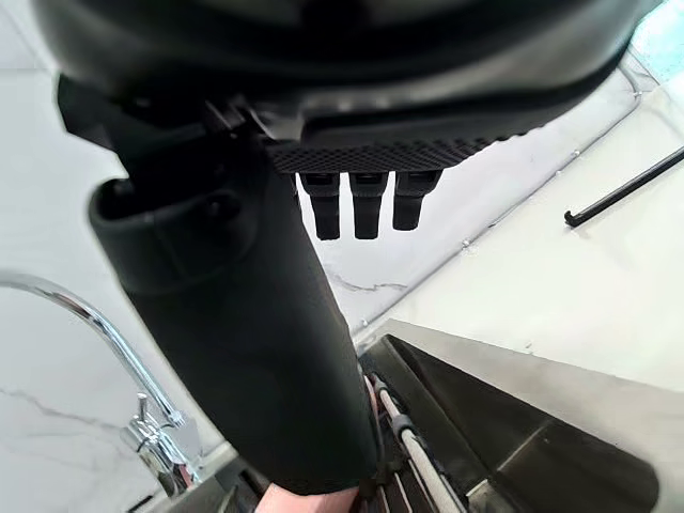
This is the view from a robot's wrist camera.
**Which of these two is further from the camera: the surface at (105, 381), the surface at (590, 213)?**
the surface at (105, 381)

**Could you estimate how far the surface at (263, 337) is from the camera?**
5.8 cm

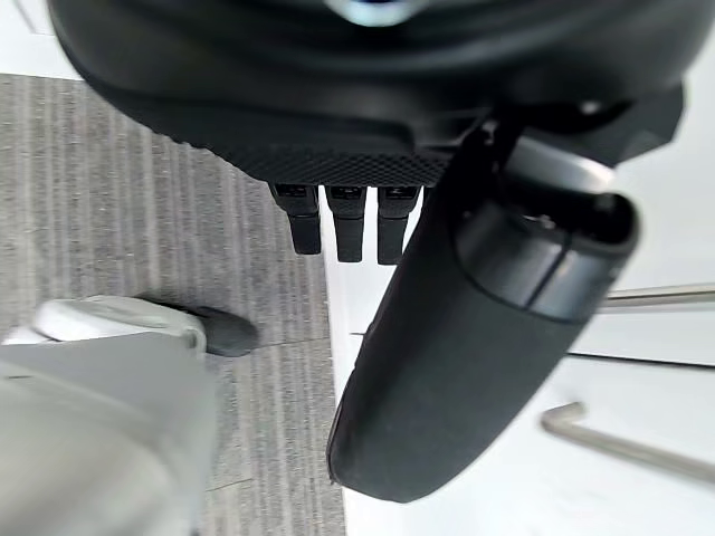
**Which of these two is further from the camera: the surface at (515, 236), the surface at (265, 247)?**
the surface at (265, 247)

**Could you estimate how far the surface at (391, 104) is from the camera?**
5.0 cm

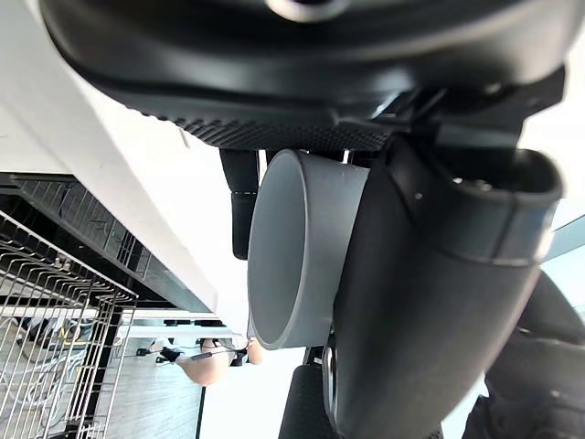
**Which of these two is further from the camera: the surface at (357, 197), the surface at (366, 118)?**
the surface at (357, 197)

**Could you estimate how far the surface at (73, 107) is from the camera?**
13.3 cm

